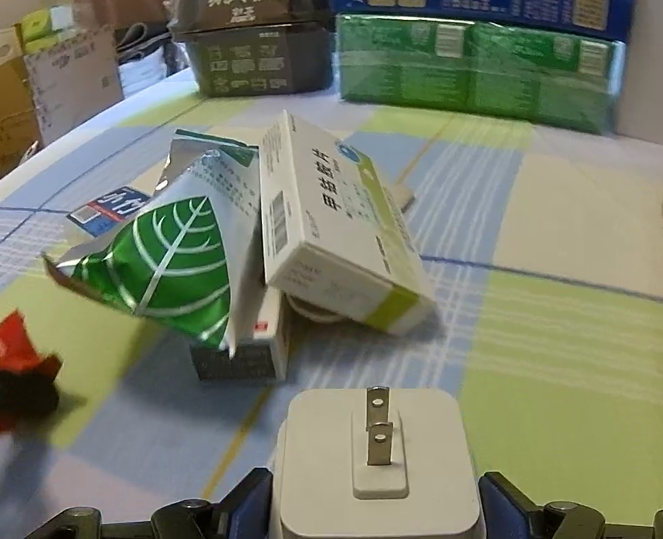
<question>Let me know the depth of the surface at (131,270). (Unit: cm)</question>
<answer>18.3</answer>
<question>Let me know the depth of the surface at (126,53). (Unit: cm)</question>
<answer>131.9</answer>
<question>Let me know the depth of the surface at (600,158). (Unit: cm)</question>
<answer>38.5</answer>
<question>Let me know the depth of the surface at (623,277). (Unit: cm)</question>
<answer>25.3</answer>
